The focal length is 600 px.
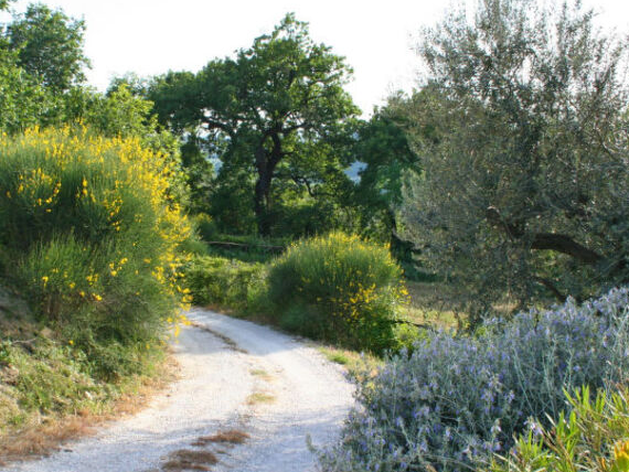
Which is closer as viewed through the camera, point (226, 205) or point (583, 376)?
point (583, 376)

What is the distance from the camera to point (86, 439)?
6447 millimetres

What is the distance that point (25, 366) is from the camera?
747cm

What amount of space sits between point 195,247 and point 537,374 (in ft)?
68.9

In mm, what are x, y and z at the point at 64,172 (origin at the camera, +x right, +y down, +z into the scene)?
(-4036, -1027, 9417)

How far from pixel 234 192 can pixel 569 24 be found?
33.2 meters

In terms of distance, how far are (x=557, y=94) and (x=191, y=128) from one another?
1296 inches

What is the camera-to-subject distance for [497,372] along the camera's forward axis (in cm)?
376

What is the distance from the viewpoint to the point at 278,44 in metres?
38.0

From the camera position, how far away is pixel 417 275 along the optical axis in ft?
111

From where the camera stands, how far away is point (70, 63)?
75.9 ft

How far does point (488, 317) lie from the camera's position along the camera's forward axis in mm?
7493

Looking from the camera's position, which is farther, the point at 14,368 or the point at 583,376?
the point at 14,368

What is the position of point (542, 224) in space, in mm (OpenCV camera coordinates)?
(2868, -137, 7865)

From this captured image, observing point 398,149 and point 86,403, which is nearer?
point 86,403

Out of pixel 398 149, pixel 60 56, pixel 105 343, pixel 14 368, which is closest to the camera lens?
pixel 14 368

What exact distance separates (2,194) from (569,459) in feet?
31.3

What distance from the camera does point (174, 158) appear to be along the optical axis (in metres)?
18.7

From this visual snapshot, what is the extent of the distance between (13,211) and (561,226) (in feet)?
26.3

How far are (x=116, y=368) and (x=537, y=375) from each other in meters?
6.89

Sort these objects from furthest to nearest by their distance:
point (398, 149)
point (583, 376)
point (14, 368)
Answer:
point (398, 149), point (14, 368), point (583, 376)

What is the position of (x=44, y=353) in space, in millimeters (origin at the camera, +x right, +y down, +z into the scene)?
(-3801, 1654, 8087)

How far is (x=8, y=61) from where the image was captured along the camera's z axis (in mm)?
14727
